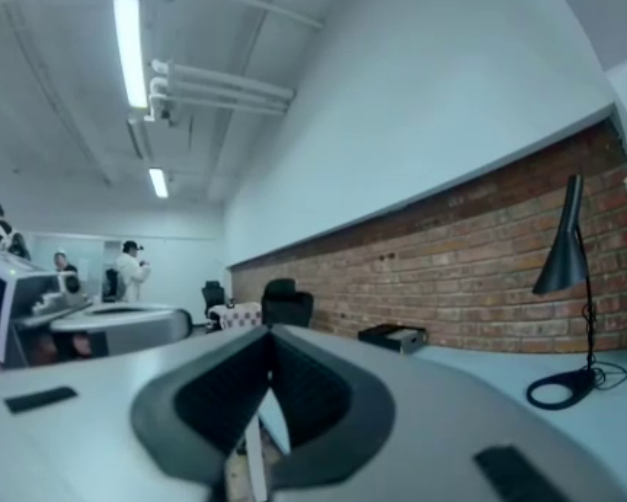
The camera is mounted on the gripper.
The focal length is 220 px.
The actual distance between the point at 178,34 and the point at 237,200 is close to 2.6 meters.
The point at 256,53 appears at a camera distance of 1.4 meters.
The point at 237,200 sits 3.5 meters from the camera.
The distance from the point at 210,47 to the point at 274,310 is 2.5 meters.
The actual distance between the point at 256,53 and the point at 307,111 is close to 0.8 meters.
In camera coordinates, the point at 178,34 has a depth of 1.1 meters.
